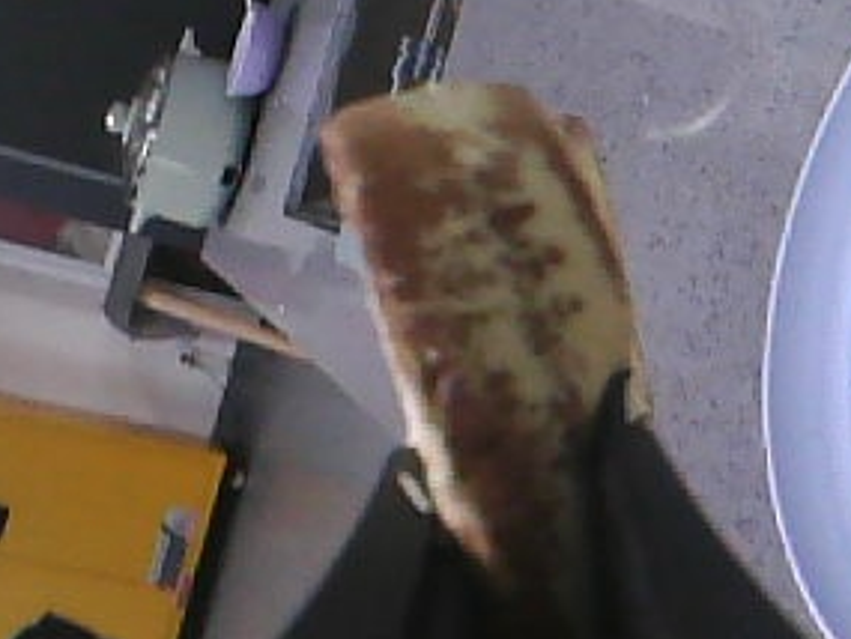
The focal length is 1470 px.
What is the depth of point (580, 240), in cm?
10.7
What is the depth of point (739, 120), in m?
0.590
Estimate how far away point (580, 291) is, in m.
0.105
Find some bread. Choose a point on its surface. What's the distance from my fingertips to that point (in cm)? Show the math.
Where the fingertips would meet: at (538, 553), depth ≈ 11.7 cm
Bread: at (467, 192), depth ≈ 10.5 cm
Ahead = object depth − fingertip depth = 10.5 − 11.7 = -1.2 cm
Right of the fingertips ≈ -0.5 cm
Down from the fingertips ≈ -2.9 cm
Total distance = √(ahead² + right² + down²) = √((-1.2)² + (-0.5)² + (-2.9)²) = 3.2 cm
